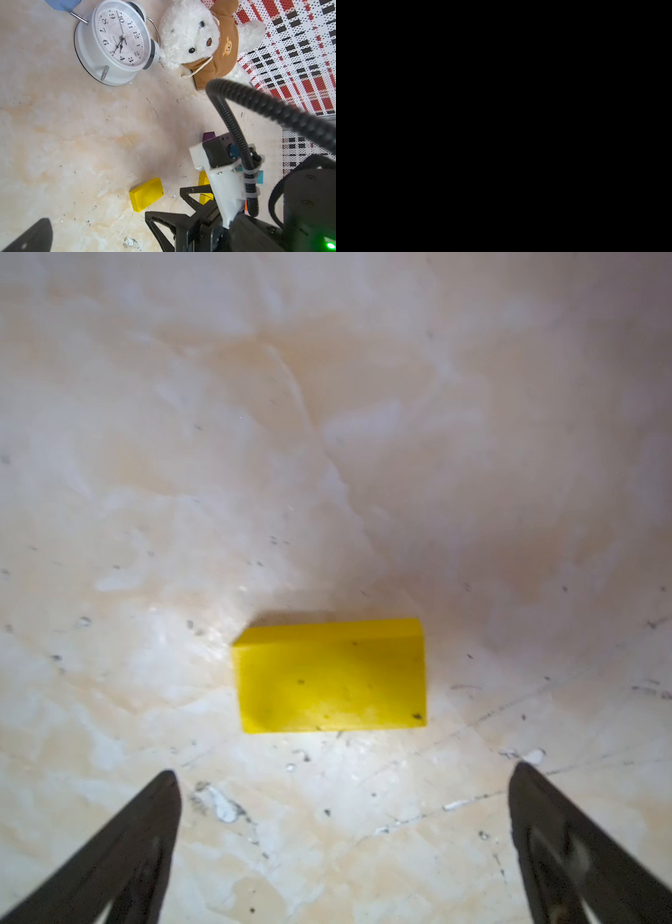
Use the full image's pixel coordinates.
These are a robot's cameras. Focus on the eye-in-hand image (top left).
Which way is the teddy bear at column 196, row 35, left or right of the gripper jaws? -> Right.
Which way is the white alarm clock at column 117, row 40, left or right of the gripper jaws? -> Left.
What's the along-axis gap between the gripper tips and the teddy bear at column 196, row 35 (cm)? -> Roughly 31.1 centimeters.
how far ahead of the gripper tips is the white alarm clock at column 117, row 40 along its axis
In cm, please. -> Roughly 23.4 centimeters.
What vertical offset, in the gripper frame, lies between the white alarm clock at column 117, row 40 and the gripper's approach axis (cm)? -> Up 6.7 centimeters.
